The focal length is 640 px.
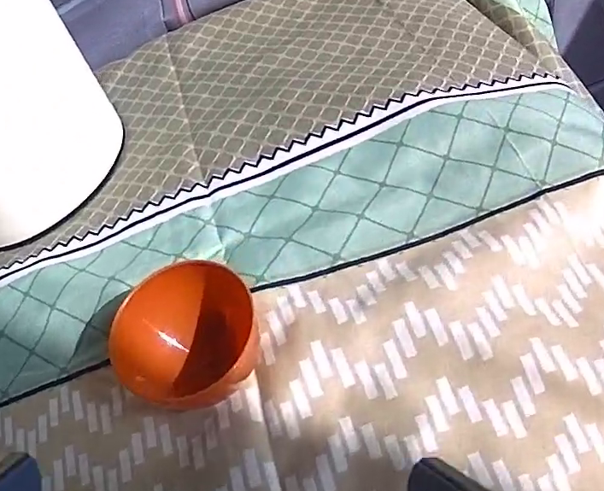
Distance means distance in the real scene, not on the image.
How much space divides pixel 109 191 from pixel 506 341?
0.254 metres

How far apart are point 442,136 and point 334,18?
0.162m

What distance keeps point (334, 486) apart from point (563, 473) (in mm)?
89

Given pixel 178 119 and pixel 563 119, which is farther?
pixel 178 119

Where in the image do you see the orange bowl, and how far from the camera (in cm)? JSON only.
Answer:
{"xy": [184, 337], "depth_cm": 28.9}

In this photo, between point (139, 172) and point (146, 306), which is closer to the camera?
point (146, 306)

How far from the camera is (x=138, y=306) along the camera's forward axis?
10.79 inches

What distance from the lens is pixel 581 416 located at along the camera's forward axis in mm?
227

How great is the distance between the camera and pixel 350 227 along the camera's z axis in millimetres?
314

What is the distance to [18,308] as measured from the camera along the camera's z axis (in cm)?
33.5

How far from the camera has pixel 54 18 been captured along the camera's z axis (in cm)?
34.9

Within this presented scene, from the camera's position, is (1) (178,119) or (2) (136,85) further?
(2) (136,85)

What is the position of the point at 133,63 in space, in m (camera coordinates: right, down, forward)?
(-0.129, -0.145, 0.475)

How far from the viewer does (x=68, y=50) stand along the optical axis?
361 millimetres

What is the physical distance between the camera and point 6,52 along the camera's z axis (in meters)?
0.315

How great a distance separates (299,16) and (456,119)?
18.2cm

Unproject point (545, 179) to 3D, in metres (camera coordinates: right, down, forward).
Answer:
(0.125, -0.035, 0.308)

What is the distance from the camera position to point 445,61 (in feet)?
1.270
